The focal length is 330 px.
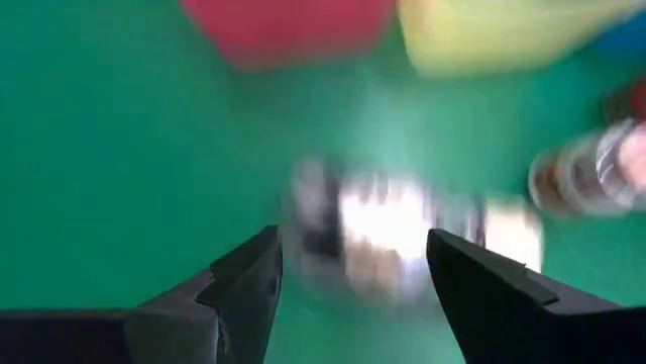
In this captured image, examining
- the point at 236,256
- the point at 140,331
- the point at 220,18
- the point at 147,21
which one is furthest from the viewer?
the point at 147,21

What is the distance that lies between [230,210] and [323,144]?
68 mm

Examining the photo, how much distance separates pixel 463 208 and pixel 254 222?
0.411ft

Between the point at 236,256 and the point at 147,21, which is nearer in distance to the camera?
the point at 236,256

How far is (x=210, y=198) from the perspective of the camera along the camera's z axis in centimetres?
19.4

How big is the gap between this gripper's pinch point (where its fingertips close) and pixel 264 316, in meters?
0.04

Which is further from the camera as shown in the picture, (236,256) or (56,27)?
(56,27)

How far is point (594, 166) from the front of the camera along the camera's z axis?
0.15 m

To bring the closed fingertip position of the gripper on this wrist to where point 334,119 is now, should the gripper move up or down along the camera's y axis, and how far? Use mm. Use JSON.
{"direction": "up", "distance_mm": 58}

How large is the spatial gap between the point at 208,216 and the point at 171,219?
2.2 centimetres

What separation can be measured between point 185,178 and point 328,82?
0.347 feet

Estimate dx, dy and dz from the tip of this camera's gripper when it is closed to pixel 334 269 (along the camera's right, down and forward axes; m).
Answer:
(-0.006, 0.031, 0.081)

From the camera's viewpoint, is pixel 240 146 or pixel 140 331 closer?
pixel 140 331

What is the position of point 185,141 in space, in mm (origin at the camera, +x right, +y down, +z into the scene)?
(-86, -26, 198)

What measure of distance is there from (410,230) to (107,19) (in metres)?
0.23

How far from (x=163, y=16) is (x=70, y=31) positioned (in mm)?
59

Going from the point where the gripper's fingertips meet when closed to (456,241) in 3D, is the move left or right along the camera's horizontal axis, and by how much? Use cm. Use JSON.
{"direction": "right", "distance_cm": 2.6}

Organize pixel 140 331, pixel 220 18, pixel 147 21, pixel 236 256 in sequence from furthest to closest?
pixel 147 21 → pixel 220 18 → pixel 236 256 → pixel 140 331

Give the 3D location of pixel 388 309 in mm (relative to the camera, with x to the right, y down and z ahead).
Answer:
(35, 72, 188)

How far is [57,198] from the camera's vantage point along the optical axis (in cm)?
19.3

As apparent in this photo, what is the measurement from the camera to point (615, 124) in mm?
205

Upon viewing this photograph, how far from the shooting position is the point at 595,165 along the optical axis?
155 mm

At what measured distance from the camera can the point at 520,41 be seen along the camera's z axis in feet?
0.58

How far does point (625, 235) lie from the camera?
19.8 centimetres

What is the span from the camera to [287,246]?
0.629ft

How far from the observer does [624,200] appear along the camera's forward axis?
15.0 centimetres

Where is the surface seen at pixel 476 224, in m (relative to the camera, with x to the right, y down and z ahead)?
(0.090, 0.024, 0.196)
